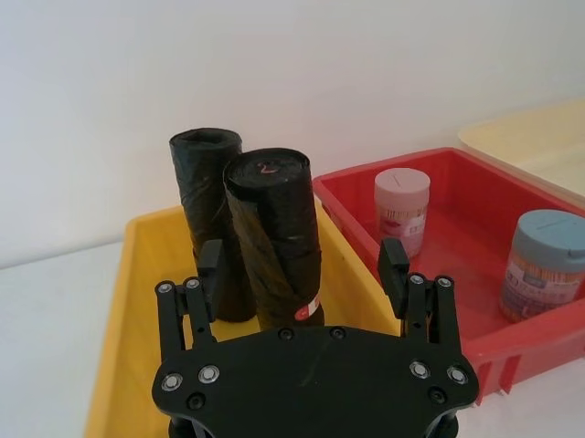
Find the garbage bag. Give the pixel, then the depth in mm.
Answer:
(273,233), 180 mm

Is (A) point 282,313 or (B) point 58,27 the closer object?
(A) point 282,313

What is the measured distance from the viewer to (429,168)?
40.8 cm

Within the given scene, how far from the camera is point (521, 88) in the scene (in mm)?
500

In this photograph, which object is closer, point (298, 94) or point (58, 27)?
point (58, 27)

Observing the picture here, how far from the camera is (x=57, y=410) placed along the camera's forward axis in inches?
10.29

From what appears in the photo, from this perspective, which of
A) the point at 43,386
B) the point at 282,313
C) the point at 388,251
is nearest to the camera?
the point at 388,251

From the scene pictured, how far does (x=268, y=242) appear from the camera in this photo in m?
0.18

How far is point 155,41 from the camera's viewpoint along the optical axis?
354 mm

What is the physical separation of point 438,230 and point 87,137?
38.7 cm

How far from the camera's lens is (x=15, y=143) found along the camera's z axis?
0.35m

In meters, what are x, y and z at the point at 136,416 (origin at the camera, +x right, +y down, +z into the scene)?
(-0.092, 0.120, 0.210)

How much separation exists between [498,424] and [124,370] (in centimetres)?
23.4

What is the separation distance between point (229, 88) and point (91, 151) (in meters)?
0.16

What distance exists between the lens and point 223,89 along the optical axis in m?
0.40

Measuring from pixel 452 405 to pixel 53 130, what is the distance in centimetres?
41.1

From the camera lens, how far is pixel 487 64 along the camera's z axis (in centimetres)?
46.3

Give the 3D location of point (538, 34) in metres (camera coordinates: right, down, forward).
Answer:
(0.318, -0.233, 0.463)
